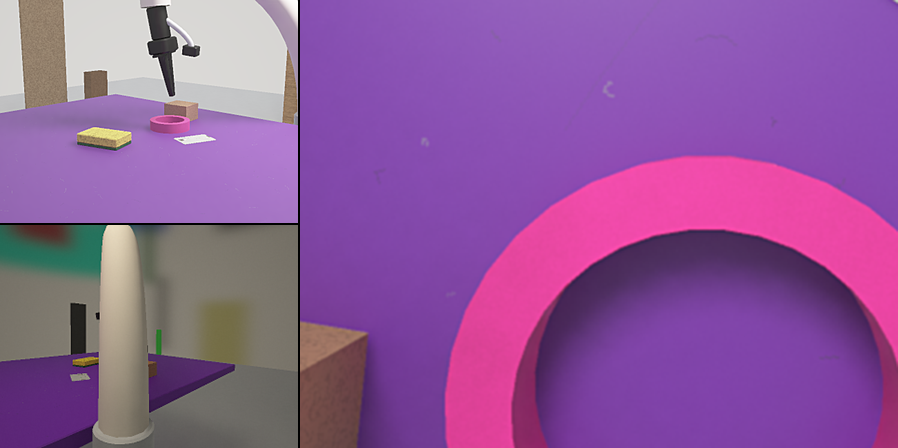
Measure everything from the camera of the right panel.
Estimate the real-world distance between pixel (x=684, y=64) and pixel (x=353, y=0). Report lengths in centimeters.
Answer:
about 7.3 cm
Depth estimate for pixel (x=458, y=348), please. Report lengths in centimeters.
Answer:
about 17.3 cm
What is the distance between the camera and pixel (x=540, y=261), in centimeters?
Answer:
about 16.9 cm
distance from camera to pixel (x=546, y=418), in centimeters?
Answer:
about 19.7 cm
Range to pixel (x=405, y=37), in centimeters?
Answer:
about 19.3 cm
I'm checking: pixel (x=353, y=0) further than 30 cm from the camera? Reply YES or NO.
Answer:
NO
